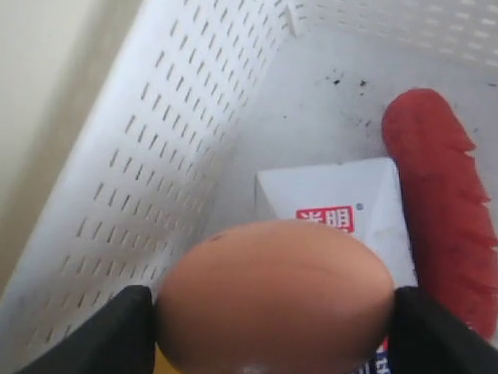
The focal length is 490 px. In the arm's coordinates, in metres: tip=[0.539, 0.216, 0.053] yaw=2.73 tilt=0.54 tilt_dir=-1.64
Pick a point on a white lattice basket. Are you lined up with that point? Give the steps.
White lattice basket: pixel (250, 68)
Spot straight below the gripper: (276, 323)
Gap right in the image ≈ -0.022 m
Gap up in the image ≈ 0.091 m
Image right, in the arm's axes = (cos(yaw), sin(yaw)) = (cos(2.73), sin(2.73)) = (-0.916, 0.400)
Image up, in the arm's axes = (-sin(yaw), cos(yaw)) = (-0.400, -0.916)
Move = gap right × image right + gap up × image up = -0.022 × (-0.916, 0.400) + 0.091 × (-0.400, -0.916) = (-0.016, -0.092) m
New position = tip + move = (0.539, 0.216) + (-0.016, -0.092) = (0.523, 0.124) m
Distance to move = √((-0.016)² + (-0.092)²) = 0.093 m
Lined up (within 0.02 m)? 0.093 ≥ 0.02, so no
